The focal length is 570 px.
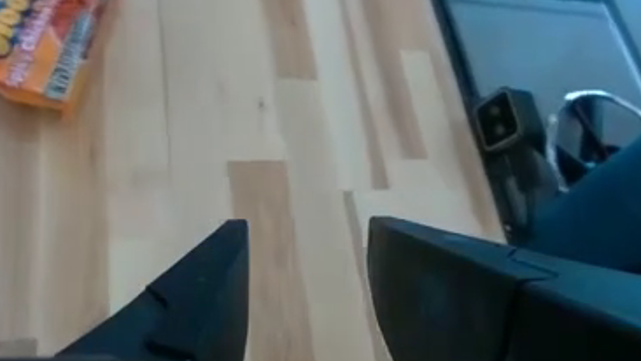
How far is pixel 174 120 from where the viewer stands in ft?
1.365

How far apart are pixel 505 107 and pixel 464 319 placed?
1.455 ft

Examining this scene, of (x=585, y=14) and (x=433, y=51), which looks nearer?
(x=433, y=51)

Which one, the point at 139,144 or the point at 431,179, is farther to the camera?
the point at 431,179

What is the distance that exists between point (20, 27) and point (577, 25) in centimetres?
228.4

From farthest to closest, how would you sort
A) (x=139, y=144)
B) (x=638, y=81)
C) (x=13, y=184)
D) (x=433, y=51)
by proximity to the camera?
(x=638, y=81)
(x=433, y=51)
(x=139, y=144)
(x=13, y=184)

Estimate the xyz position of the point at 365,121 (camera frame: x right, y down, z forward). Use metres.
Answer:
(0.036, -0.050, 0.483)

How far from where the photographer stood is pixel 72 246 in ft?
1.156

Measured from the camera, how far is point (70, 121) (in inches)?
15.12

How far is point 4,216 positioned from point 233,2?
0.260 m

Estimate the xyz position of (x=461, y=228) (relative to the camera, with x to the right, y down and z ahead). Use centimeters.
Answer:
(11.1, 3.8, 47.5)

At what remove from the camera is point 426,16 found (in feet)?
1.870

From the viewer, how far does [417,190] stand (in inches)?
18.70

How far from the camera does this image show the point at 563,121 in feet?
6.068

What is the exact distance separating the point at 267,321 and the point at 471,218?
19.9 cm

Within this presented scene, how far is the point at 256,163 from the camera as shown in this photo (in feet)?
1.405

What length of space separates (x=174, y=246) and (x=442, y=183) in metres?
0.230

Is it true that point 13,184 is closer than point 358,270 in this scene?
Yes

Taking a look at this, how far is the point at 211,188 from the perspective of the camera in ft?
1.332

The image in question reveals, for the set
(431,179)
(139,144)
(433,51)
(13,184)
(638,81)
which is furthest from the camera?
(638,81)

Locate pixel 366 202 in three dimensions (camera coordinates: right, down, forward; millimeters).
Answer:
(34, 16, 451)

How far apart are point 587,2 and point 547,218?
2165 mm

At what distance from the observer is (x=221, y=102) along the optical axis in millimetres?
438
